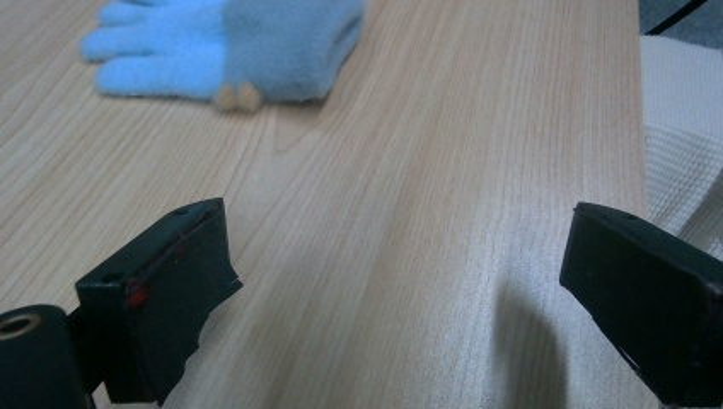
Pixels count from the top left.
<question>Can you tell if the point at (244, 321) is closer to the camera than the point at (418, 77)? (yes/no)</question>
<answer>Yes</answer>
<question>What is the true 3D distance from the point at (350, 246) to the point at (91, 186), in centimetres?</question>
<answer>9.9 cm</answer>
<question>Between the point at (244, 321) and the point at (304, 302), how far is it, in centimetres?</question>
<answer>1.8 cm</answer>
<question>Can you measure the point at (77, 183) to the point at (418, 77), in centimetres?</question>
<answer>13.9 cm</answer>
